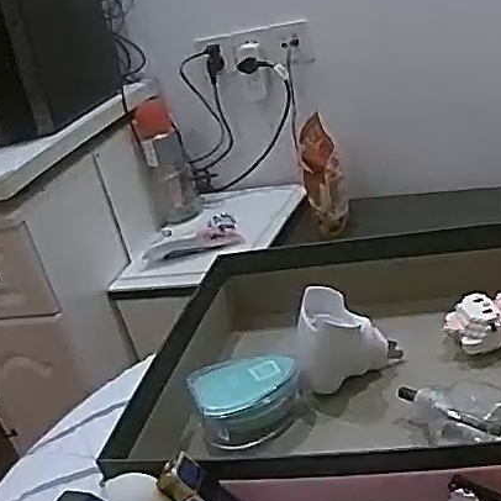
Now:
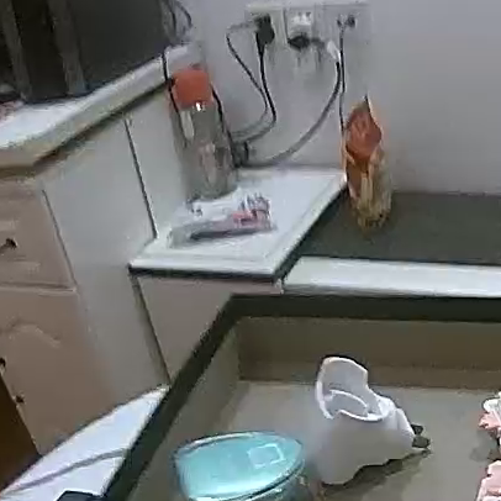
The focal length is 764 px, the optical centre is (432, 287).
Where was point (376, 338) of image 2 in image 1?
[347, 279]
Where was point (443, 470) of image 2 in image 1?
[416, 373]
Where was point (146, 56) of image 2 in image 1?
[107, 92]
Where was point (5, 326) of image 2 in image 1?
out of view
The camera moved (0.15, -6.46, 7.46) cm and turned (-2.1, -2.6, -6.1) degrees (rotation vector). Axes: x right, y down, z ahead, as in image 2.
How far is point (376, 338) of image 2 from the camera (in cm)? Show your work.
Same point in image 1: (347, 279)
Lens distortion: small
With the camera's turn undone = (347, 279) rotated by (2.1, 2.6, 6.1) degrees = (385, 244)
Parallax in y = 244 − 338 = -94 px
Pixels from centre = 244 − 287 = -43 px
Depth = (focal length × move down − pixels from centre × move ahead) / parallax = (764 × (-6.46) − (-43) × 7.46) / (-94) = (-4935.44 − (-320.78)) / (-94) = -4614.66 / (-94) = 49.1 cm
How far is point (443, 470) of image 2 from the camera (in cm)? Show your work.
Same point in image 1: (416, 373)
Lens distortion: small
With the camera's turn undone = (416, 373) rotated by (2.1, 2.6, 6.1) degrees = (443, 344)
Parallax in y = 344 − 470 = -126 px
Pixels from centre = 344 − 287 = 57 px
Depth = (focal length × move down − pixels from centre × move ahead) / parallax = (764 × (-6.46) − 57 × 7.46) / (-126) = (-4935.44 − 425.22) / (-126) = -5360.66 / (-126) = 42.5 cm
